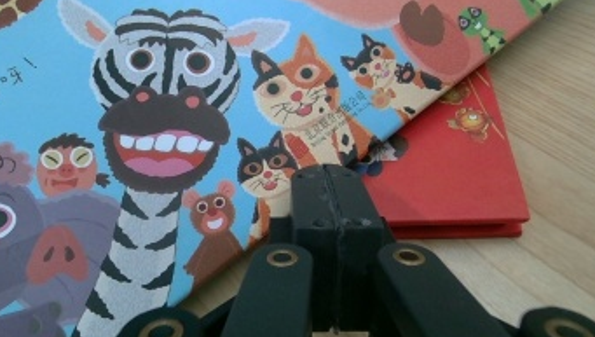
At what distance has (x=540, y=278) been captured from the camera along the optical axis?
3.96 inches

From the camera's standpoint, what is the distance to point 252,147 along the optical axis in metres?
0.099

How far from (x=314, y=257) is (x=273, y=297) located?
18mm

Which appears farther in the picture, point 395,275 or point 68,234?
point 68,234

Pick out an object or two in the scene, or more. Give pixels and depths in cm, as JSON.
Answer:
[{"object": "thin red hardcover book", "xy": [461, 163], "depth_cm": 10.1}]

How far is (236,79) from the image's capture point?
0.336 feet

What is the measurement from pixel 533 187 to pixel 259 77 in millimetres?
88

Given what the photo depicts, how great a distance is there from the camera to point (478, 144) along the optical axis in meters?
0.105

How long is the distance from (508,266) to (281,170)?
0.221ft

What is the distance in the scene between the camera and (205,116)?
10.0cm

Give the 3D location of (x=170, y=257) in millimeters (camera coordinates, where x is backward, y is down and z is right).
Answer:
(-92, 22, -31)

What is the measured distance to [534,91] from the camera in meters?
0.134

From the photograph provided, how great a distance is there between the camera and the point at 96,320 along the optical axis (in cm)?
8.7

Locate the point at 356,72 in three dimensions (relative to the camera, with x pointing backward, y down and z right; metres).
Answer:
(-0.108, -0.027, 0.017)

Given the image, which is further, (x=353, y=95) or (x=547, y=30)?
(x=547, y=30)

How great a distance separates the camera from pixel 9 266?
87mm

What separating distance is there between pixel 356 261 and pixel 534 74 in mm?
112

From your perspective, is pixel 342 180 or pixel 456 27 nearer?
pixel 342 180
